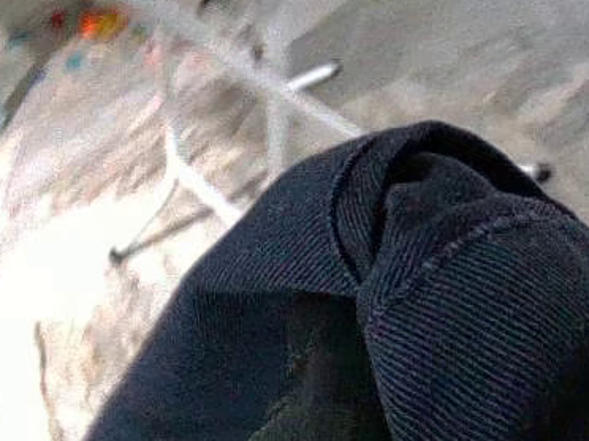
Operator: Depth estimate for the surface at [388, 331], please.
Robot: About 5.9 centimeters.
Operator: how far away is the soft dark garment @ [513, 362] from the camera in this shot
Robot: About 5.4 centimeters.
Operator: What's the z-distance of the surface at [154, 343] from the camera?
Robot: About 11.2 centimeters.
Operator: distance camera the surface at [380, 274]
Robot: About 6.4 centimeters.
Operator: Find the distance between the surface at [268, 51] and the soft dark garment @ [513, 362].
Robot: About 77.8 centimeters.
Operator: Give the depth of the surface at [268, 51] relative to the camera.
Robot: About 80.0 centimeters.
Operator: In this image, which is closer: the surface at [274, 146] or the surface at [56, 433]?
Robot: The surface at [274, 146].
